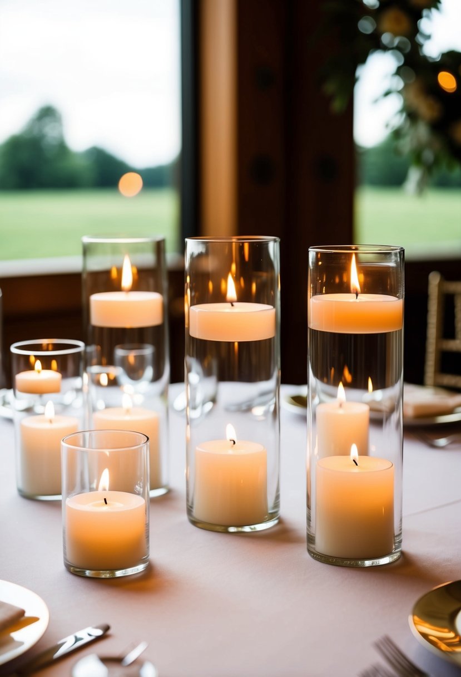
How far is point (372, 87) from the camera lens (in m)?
3.37

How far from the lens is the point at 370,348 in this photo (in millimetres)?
821

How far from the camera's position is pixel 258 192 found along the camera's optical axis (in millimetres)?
3064

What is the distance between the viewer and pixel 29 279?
263 cm

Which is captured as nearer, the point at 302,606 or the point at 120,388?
the point at 302,606

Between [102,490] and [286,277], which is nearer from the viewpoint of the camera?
[102,490]

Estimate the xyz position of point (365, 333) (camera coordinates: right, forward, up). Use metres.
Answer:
(0.14, 0.81, 0.00)

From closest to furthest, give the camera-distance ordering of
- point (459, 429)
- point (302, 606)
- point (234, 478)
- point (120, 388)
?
1. point (302, 606)
2. point (234, 478)
3. point (120, 388)
4. point (459, 429)

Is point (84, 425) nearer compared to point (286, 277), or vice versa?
point (84, 425)

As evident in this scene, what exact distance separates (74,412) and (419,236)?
317 centimetres

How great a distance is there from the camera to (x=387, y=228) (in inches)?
148

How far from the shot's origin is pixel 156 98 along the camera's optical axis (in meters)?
2.99

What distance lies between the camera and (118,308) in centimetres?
106

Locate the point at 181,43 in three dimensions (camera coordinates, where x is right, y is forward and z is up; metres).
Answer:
(-0.19, 2.99, 1.15)

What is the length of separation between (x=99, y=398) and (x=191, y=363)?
0.75ft

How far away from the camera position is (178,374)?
279cm

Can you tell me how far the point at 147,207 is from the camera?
9.91ft

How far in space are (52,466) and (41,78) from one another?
6.62 ft

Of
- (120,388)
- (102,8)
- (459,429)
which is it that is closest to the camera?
(120,388)

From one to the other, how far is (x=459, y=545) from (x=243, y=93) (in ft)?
7.85

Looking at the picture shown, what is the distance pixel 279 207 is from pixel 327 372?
2387mm

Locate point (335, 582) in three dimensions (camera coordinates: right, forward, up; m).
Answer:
(0.11, 0.77, -0.24)

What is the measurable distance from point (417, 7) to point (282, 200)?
87cm
